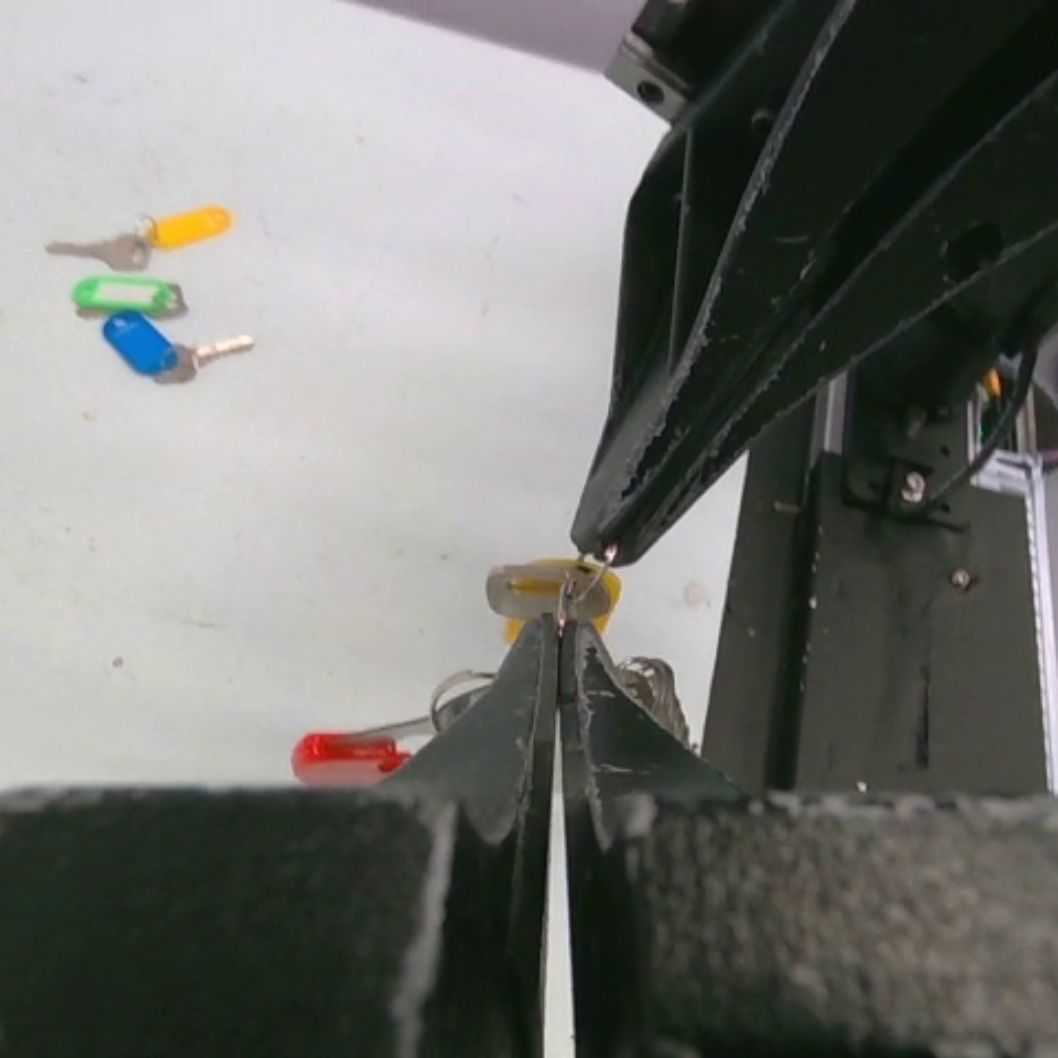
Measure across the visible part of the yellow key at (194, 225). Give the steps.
Actual size ~ 4.9 cm
Edge pixels: (148, 239), (232, 215)
Apparent size = sqrt((232 - 148)**2 + (239 - 215)**2) = 87 px
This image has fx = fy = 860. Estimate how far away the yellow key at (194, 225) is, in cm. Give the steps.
Depth = focal length * actual size / apparent size = 860 * 4.9 / 87 = 48.4 cm
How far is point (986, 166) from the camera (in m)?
0.115
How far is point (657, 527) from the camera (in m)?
0.157
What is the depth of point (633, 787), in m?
0.079
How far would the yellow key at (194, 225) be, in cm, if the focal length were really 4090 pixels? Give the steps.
Depth = focal length * actual size / apparent size = 4090 * 4.9 / 87 = 230.4 cm
